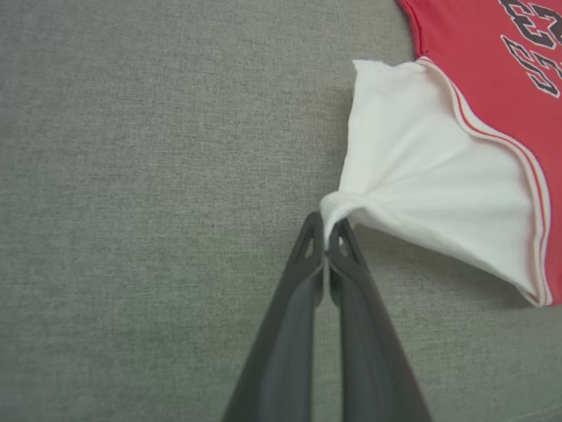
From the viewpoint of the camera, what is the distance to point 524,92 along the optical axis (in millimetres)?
182

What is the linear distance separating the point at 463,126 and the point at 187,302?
0.551 feet

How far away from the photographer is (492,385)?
0.127 metres

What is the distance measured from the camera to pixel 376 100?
0.149m

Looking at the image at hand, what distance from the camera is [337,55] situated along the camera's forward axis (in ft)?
0.571

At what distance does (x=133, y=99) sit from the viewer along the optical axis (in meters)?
0.147

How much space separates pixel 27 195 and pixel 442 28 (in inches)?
10.74

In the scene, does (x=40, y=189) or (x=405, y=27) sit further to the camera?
(x=405, y=27)

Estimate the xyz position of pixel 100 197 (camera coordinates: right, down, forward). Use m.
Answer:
(-0.076, -0.006, 0.130)

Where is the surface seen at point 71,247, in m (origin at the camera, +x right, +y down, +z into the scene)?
(-0.084, 0.014, 0.123)

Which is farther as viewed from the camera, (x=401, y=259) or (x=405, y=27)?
(x=405, y=27)

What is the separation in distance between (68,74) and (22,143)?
1.64 inches

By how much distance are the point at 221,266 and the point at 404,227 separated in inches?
3.09

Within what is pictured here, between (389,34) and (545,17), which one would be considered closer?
(389,34)

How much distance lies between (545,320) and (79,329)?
0.723 ft

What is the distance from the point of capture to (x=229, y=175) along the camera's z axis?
139 millimetres

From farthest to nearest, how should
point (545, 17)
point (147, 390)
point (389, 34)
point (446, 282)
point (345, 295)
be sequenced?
1. point (545, 17)
2. point (389, 34)
3. point (446, 282)
4. point (147, 390)
5. point (345, 295)

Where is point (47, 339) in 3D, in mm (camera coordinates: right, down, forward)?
(-86, 48, 114)

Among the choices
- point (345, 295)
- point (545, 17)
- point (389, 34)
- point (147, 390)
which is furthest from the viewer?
point (545, 17)

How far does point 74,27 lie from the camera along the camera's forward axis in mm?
160

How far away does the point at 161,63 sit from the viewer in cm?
15.6

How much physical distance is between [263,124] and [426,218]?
0.094 metres

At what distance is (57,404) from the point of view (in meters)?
0.109
